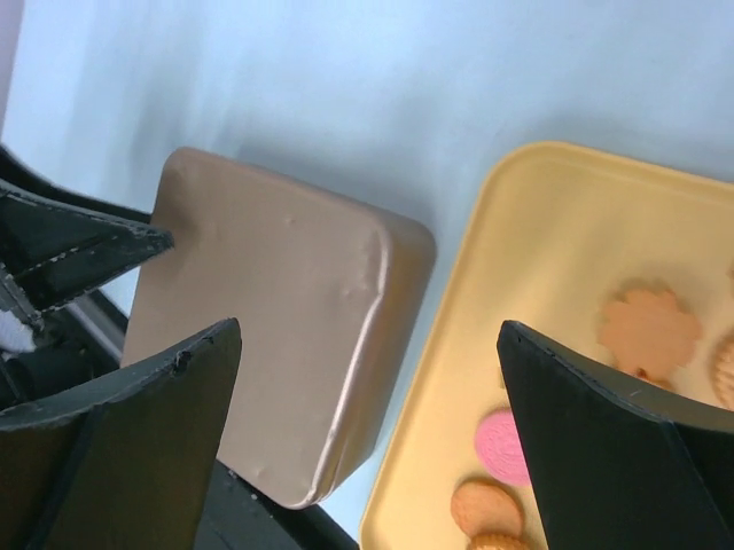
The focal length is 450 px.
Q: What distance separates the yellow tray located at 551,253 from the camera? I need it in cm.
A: 24.6 centimetres
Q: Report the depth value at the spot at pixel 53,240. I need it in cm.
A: 24.2 centimetres
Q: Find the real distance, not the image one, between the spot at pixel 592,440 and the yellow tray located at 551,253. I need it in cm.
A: 17.4 centimetres
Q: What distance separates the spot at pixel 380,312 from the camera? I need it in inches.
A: 9.2 inches
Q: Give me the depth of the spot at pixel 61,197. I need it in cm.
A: 32.3 centimetres
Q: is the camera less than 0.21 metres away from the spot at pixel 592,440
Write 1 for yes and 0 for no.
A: 1
